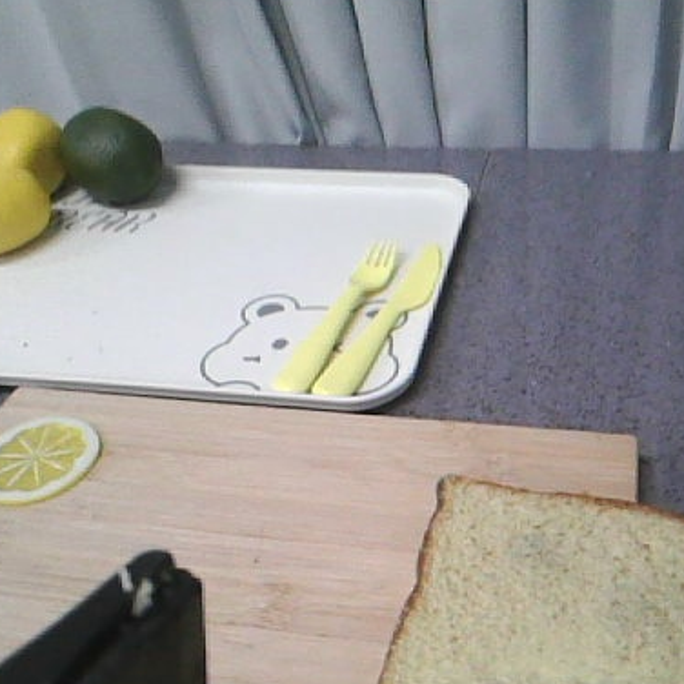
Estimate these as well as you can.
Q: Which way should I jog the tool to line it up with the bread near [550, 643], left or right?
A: right
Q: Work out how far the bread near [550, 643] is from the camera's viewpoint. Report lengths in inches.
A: 12.9
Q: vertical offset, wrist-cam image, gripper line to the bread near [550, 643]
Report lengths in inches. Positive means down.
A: +5.5
